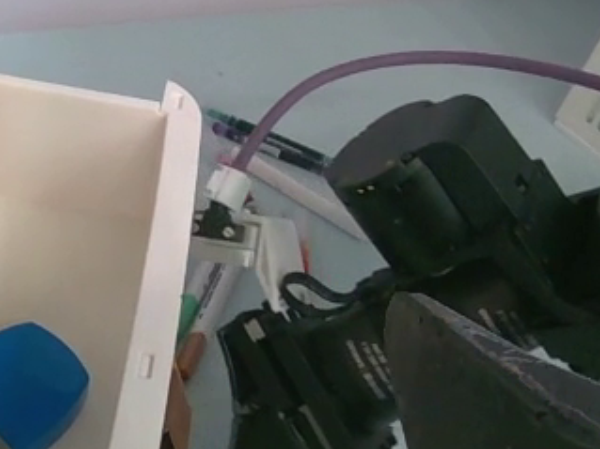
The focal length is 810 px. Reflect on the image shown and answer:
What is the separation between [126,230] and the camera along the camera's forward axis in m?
0.350

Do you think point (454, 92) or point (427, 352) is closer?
point (427, 352)

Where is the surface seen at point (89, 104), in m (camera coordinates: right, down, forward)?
(-0.083, -0.048, 0.309)

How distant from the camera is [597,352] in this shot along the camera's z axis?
0.331 metres

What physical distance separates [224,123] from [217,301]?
7.30 inches

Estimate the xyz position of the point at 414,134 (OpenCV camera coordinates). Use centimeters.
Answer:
(4.4, -3.6, 33.4)

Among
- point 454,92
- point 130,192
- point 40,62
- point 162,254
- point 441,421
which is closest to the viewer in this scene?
point 441,421

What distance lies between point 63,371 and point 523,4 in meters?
0.728

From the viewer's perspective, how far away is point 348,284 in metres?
0.575

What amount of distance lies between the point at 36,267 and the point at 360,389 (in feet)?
0.498

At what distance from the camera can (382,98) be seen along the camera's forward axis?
0.723 meters

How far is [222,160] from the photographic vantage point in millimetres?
623

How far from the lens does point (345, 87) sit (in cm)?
72.0

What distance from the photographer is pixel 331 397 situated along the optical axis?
0.369m

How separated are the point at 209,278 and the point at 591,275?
258mm

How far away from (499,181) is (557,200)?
0.038m

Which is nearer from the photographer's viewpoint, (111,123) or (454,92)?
(111,123)

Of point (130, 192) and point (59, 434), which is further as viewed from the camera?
point (130, 192)

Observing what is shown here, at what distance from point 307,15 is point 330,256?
0.297 m

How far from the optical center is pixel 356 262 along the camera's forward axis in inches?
23.25

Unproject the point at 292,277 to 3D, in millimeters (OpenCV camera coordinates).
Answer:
(-5, 26, 410)

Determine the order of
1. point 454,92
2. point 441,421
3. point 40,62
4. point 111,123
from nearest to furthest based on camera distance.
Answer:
point 441,421 < point 111,123 < point 40,62 < point 454,92

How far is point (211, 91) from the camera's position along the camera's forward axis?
2.236 ft
